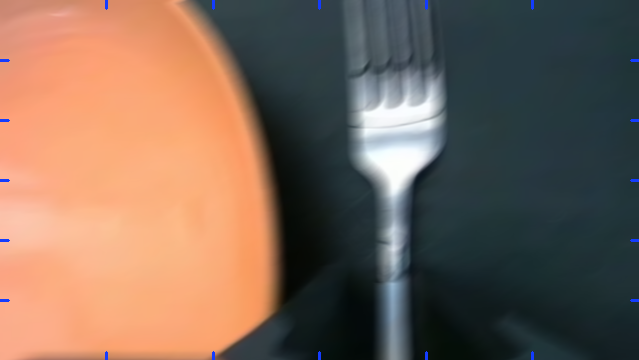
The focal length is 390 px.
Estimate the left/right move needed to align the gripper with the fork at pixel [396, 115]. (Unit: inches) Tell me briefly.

Roughly 0.3 inches to the right.

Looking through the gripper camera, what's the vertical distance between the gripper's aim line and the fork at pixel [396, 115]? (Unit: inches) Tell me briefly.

You need 1.6 inches up.

